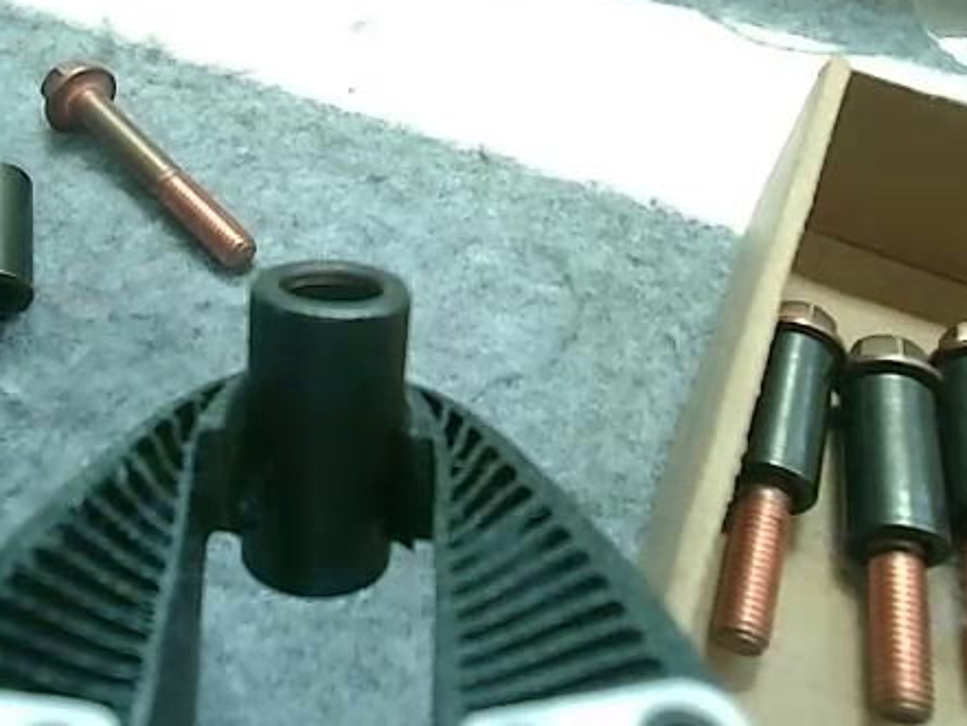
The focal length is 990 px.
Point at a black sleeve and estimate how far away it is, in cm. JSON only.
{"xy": [325, 393], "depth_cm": 11.5}
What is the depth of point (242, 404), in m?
0.121
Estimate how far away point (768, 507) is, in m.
0.190
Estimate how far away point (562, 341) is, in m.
0.229
